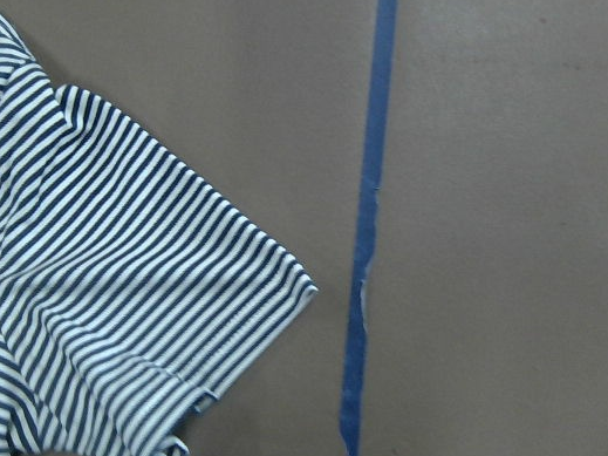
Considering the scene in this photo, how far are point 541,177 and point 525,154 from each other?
0.043ft

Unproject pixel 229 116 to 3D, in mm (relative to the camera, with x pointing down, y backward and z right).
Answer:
(-55, -268, -37)

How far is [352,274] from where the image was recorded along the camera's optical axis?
0.825ft

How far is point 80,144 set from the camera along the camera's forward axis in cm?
27.4

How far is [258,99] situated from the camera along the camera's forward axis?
0.27 meters

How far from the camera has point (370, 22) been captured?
0.27 metres

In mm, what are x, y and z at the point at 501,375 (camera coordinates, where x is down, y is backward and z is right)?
(65, -240, 87)

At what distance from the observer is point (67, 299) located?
26.3 centimetres

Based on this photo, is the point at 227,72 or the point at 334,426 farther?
the point at 227,72

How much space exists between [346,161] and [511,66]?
3.56 inches

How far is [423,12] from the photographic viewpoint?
26.5cm

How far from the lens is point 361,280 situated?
0.25m

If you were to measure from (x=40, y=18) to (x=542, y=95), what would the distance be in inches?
10.27

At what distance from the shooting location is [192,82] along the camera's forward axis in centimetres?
27.3

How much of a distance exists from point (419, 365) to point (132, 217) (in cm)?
15.4

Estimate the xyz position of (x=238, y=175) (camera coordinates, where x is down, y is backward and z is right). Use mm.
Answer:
(-26, -264, -32)

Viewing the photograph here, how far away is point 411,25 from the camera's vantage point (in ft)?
0.87

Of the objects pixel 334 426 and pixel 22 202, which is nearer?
pixel 334 426

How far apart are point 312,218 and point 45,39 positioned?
0.17 meters

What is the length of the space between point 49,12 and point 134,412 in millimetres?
212
